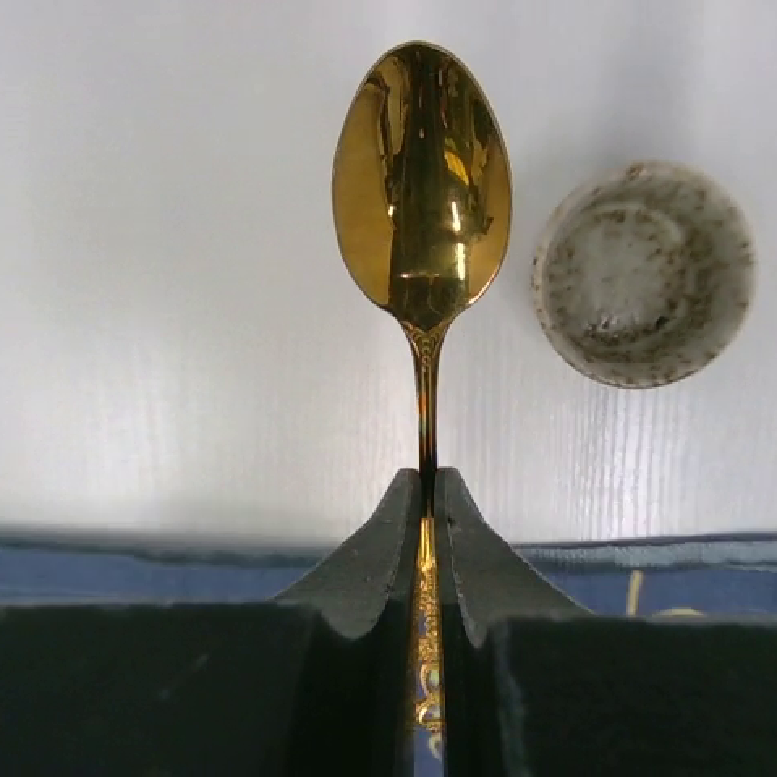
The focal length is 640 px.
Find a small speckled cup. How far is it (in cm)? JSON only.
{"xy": [643, 272], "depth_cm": 24.5}
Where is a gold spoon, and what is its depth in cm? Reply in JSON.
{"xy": [421, 180], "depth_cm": 11.4}
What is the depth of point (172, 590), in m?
0.271
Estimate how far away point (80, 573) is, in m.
0.271
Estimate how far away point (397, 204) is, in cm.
11.6
